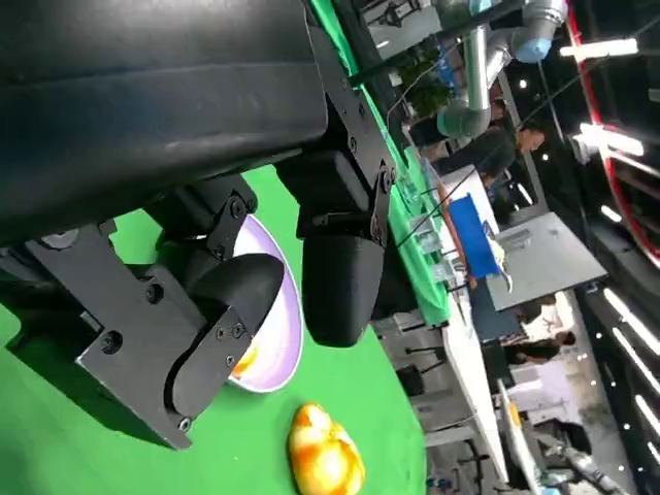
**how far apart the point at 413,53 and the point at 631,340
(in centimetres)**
Roughly 544.6 centimetres.

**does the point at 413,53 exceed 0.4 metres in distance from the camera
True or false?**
True.

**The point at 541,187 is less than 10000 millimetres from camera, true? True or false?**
True.

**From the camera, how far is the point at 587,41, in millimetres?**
Roughly 4980 millimetres.

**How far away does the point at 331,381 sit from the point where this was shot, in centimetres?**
Roughly 52.8 centimetres.

